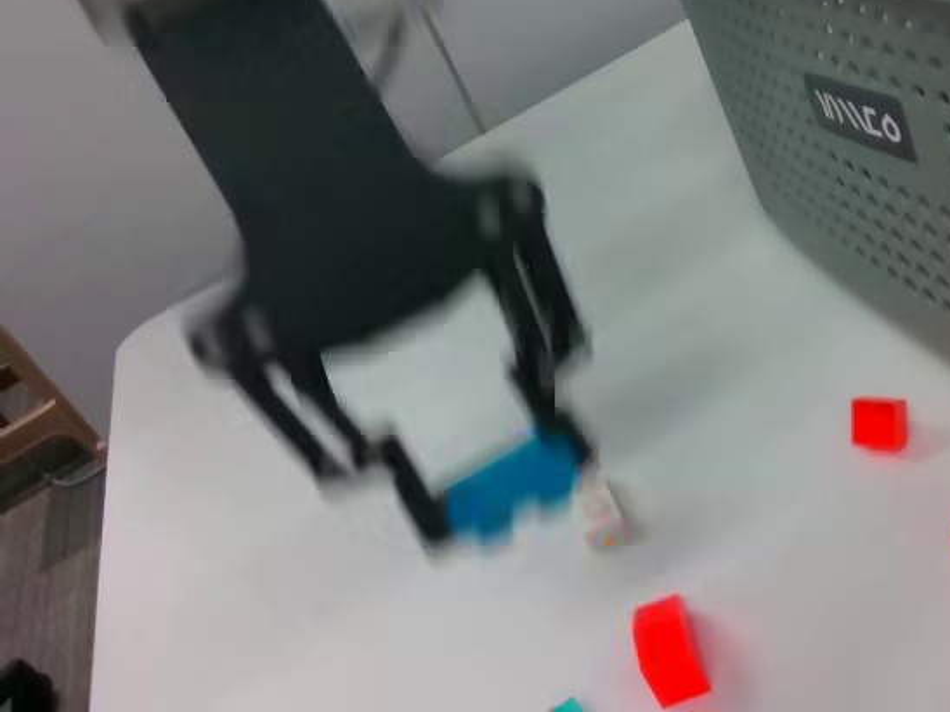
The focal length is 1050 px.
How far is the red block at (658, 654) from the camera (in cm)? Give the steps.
Physical span ≈ 1.7 cm
Opposite edges: (639, 661), (694, 644)
Span in the image = √((694 − 639)² + (661 − 644)²) = 58 px
Depth = focal length × physical span / span in the image = 1050 × 1.7 / 58 = 30.8 cm
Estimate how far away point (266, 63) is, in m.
0.298
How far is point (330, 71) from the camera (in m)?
0.301
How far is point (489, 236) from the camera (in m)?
0.302
